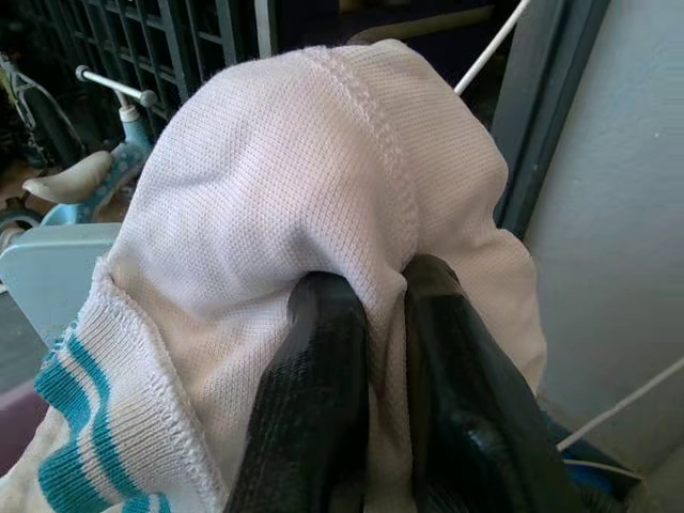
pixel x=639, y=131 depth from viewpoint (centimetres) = 51
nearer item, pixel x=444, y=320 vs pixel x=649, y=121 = pixel x=444, y=320
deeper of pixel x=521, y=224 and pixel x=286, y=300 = pixel x=521, y=224
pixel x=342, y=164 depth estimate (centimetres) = 7
